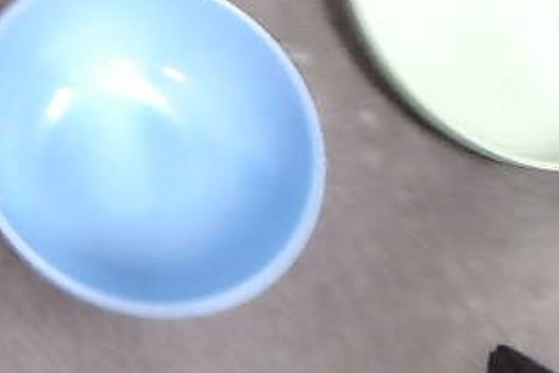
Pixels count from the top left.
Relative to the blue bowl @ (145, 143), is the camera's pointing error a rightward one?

yes

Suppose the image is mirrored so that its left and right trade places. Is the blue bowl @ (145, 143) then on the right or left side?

right

